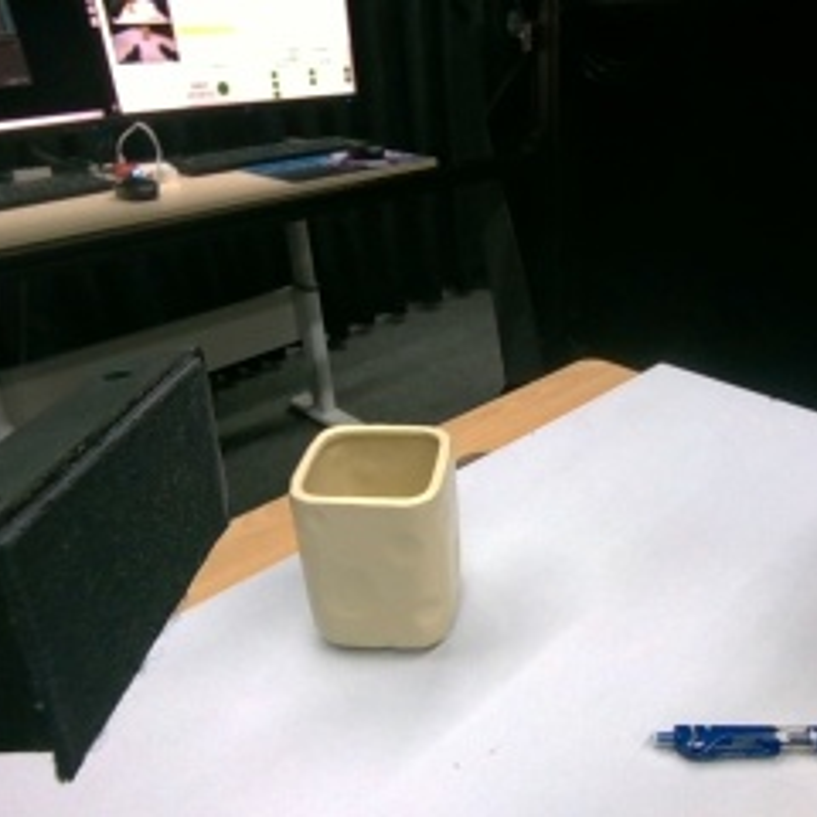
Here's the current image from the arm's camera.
The distance from the cup located at (389, 570) to the pen located at (702, 740) is 7 in.
Relative to the camera, the pen sits at a depth of 14 in.
To grasp the cup, the gripper must open about 3 in.
The object referred to as the cup is roughly 5 in long.
